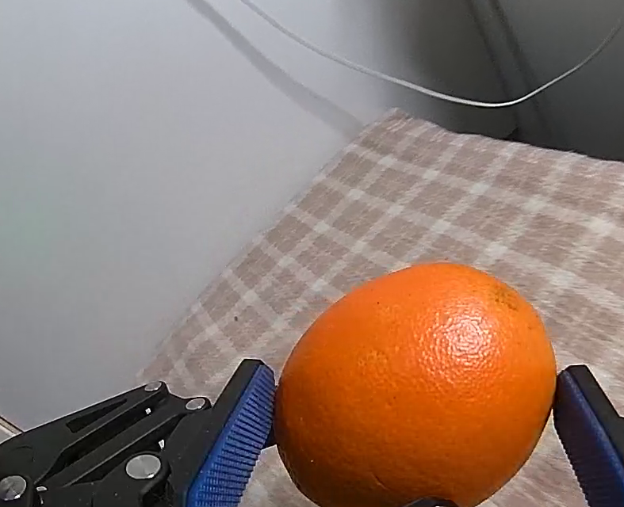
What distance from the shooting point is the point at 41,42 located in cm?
29.3

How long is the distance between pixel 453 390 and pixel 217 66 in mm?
339

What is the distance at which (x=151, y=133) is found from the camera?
1.174 feet

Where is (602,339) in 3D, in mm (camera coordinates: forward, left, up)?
(191, -130, -40)

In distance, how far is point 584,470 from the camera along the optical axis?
8.3cm

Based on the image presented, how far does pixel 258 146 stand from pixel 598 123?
331 mm

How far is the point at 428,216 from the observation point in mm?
317

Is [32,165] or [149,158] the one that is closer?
[32,165]

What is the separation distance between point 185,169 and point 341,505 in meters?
0.322

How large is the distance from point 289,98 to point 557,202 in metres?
0.240

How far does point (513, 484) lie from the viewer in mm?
175

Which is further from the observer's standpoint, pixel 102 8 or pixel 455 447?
pixel 102 8

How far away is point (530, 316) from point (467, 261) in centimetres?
17.3

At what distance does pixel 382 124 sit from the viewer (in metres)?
0.421

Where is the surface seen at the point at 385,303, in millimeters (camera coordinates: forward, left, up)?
(107, -16, -11)

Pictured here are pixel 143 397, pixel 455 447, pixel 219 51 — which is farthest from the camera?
pixel 219 51

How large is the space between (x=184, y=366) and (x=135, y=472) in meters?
0.292

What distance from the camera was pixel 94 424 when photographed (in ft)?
0.493

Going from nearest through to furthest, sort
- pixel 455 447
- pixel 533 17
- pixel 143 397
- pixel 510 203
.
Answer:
pixel 455 447 → pixel 143 397 → pixel 510 203 → pixel 533 17

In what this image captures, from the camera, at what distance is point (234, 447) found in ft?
0.306

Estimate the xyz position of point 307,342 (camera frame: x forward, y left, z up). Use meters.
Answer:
(0.115, 0.001, -0.021)

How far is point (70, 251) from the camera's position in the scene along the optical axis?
355 millimetres

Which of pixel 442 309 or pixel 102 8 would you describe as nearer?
pixel 442 309
